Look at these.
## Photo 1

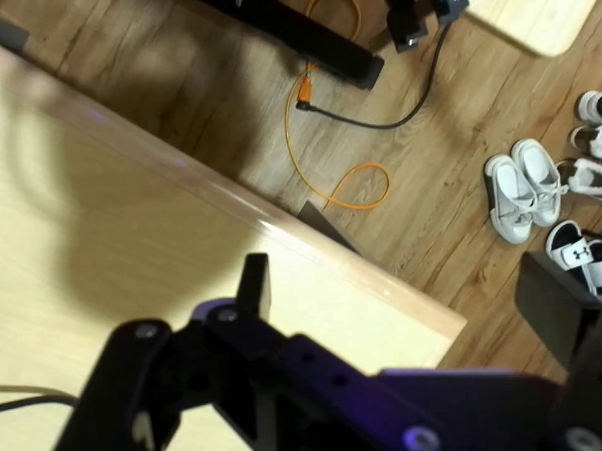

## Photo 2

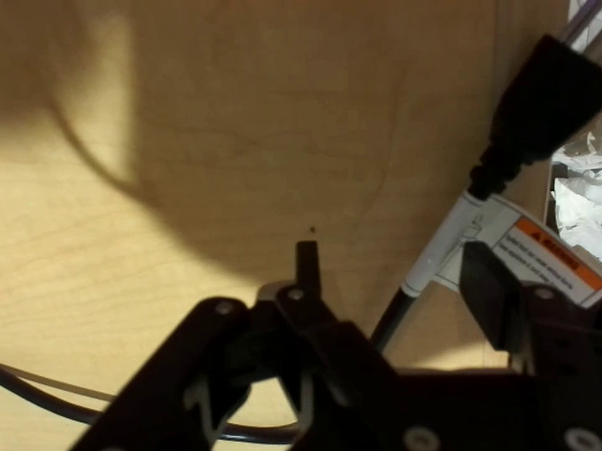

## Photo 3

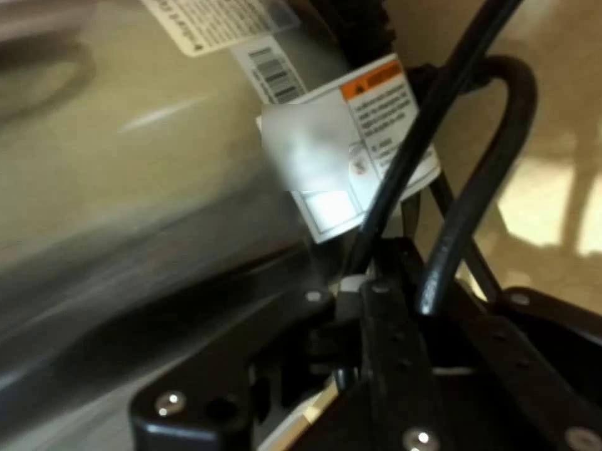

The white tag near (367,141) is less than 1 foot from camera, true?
yes

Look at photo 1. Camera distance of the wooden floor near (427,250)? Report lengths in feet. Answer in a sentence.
It's roughly 4.6 feet from the lens.

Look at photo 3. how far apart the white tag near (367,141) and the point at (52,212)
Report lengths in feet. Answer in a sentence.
I get 0.3 feet.

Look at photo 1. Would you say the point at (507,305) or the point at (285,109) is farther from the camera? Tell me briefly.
Farther: the point at (507,305)

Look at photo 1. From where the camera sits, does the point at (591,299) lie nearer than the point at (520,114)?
yes

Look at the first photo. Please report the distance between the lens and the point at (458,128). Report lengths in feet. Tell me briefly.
Somewhere near 4.4 feet.

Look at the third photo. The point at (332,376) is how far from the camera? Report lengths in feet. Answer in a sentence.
The depth is 0.4 feet.

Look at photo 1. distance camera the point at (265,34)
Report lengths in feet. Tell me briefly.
3.8 feet, roughly.

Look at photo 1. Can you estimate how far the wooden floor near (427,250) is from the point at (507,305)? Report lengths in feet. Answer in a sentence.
The distance is about 1.1 feet.

